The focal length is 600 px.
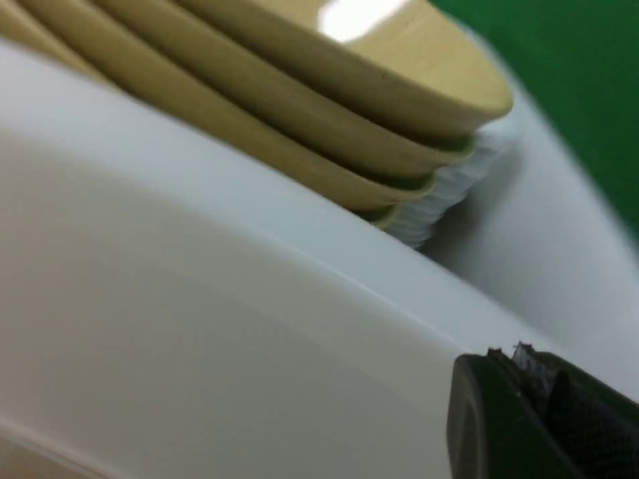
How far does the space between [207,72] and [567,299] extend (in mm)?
245

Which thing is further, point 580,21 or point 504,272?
point 580,21

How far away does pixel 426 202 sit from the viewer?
1.281 ft

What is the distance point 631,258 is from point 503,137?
0.340 ft

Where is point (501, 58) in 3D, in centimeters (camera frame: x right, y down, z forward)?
(18.6, -18.6, 63.5)

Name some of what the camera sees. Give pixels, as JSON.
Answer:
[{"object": "white tub", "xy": [172, 266]}]

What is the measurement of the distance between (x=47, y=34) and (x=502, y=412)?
14.7 centimetres

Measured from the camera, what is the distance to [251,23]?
0.152 meters

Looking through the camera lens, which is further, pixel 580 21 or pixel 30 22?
pixel 580 21

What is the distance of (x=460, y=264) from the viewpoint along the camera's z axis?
16.44 inches

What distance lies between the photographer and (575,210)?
362 mm

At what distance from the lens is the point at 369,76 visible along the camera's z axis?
0.547ft

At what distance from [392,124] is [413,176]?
3.2 cm

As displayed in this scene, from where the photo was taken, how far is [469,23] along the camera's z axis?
618mm

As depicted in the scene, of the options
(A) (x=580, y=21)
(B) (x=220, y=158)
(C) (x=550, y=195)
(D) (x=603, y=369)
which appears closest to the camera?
(B) (x=220, y=158)

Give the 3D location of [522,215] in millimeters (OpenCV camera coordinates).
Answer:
(129, -15, 395)

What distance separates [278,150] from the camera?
174mm

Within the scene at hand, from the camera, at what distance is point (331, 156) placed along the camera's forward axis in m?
0.183
